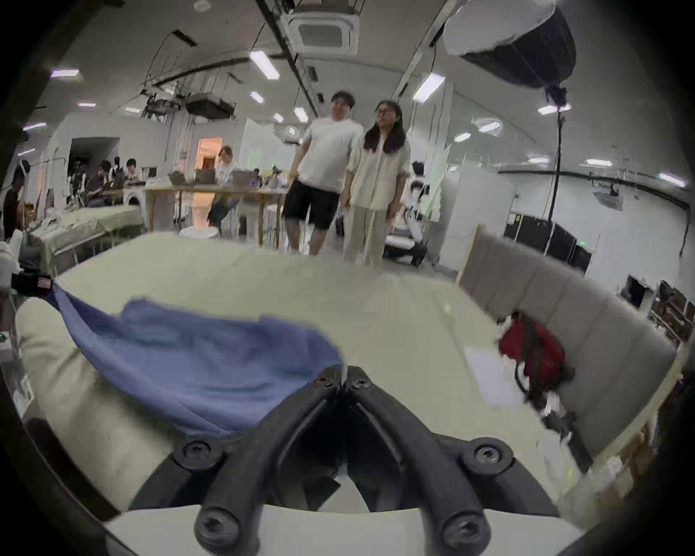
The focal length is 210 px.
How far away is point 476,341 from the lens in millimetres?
574

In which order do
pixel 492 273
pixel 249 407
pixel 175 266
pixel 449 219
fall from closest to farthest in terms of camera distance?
1. pixel 249 407
2. pixel 175 266
3. pixel 492 273
4. pixel 449 219

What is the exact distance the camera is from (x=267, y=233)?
3063 millimetres

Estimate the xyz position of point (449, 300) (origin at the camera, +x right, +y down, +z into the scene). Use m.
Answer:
(0.451, 0.099, 0.843)

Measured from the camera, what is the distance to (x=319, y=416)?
2.83 inches

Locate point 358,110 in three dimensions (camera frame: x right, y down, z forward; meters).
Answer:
(0.376, -5.948, 5.756)

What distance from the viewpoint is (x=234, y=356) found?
36.3cm

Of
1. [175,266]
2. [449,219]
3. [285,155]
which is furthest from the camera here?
[285,155]

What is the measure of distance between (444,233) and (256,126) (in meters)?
6.898

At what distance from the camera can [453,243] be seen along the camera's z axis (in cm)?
283.5

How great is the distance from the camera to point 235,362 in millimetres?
351

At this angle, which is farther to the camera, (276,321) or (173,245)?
(173,245)

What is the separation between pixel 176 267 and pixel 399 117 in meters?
1.626

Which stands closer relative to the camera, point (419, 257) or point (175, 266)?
point (175, 266)

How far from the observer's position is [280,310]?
1.855 feet

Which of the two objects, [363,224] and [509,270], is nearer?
[509,270]

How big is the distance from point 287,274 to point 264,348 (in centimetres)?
42.5

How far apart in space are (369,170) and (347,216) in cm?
37.3

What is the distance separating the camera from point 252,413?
0.826ft

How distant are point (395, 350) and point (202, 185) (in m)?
2.250

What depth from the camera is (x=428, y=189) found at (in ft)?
8.628

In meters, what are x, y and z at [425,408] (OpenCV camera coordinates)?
(0.155, 0.258, 0.338)

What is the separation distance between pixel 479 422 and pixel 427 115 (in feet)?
21.715
